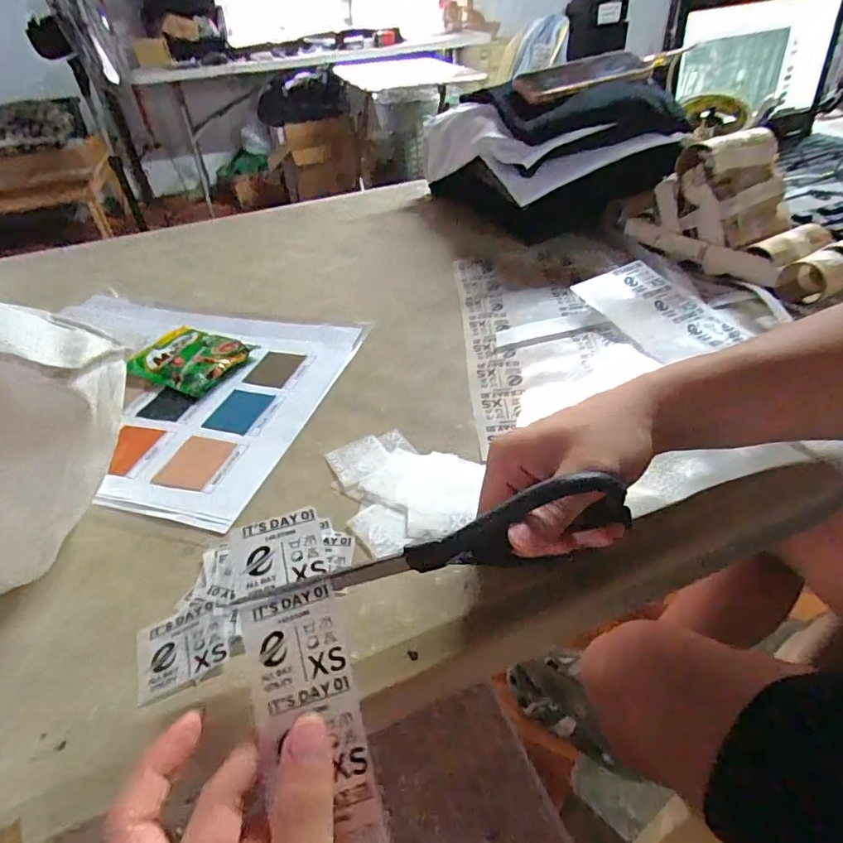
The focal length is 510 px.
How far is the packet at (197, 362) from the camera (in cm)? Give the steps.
Opposite edges: (127, 371), (251, 348)
Real span ~ 11.7 cm
Span in the image = sqrt((251 - 127)**2 + (371 - 348)**2) = 126 px
Depth = focal length * real span / span in the image = 510 * 11.7 / 126 = 47.4 cm
